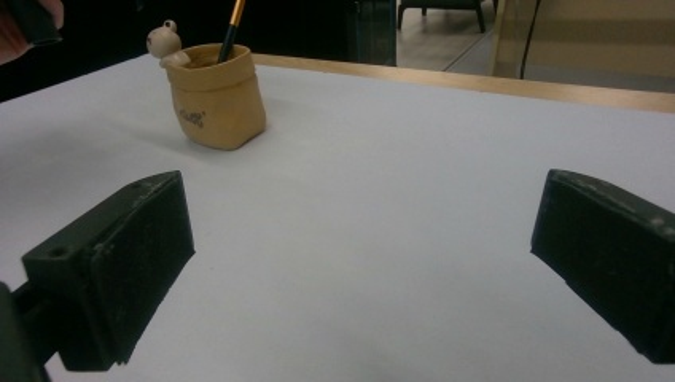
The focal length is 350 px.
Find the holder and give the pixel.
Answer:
(217, 97)

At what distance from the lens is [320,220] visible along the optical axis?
0.231m

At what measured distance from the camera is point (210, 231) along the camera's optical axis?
0.767ft

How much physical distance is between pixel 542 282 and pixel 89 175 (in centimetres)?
35.7

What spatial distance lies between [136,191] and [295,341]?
0.387 ft

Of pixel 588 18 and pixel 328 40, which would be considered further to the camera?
pixel 328 40

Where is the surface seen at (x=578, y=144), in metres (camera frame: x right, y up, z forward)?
(0.188, 0.036, 0.267)

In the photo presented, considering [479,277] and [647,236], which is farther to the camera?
[479,277]

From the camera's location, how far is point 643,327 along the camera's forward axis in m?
0.063

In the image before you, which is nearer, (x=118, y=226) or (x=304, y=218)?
(x=118, y=226)

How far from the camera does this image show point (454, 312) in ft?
0.545

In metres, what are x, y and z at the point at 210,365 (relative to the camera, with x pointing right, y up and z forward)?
(-0.058, -0.081, 0.159)

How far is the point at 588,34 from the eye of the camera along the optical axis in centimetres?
121.9

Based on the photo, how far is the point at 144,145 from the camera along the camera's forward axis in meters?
0.346

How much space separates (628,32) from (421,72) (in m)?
1.160

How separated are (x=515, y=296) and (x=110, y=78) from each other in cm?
63.3

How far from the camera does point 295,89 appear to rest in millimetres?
426

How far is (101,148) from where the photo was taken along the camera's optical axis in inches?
13.72
